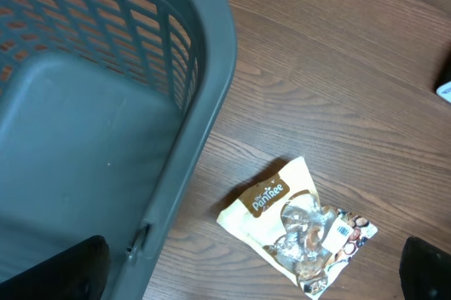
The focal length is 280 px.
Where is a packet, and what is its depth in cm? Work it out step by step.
Position in the image: (305, 235)
Edges: (254, 185), (344, 266)
Size in pixels = sqrt((344 - 254)**2 + (266 - 185)**2) = 121 px
Actual size ~ 19.5 cm
Depth = focal length * actual size / size in pixels = 280 * 19.5 / 121 = 45.1 cm
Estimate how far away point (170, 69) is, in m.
0.29
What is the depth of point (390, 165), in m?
0.48
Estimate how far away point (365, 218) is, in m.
0.47
